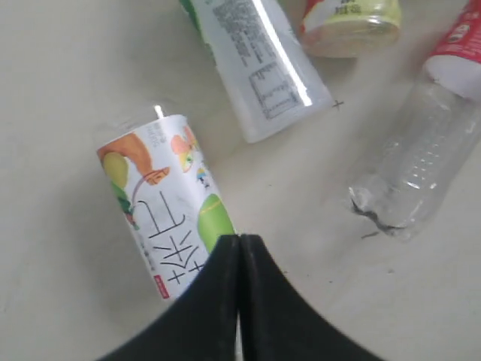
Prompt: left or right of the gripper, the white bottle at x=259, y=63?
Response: Right.

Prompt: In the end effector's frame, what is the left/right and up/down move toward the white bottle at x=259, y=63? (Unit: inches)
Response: Right: 0.4 inches, up: 1.9 inches.

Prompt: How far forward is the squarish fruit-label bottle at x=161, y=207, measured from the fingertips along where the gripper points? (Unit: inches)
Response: Roughly 4.3 inches.

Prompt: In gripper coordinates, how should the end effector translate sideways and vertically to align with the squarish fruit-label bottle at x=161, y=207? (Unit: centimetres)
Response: Left: 5.0 centimetres, down: 3.6 centimetres.

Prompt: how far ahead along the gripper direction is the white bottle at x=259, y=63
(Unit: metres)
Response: Roughly 0.136 metres.

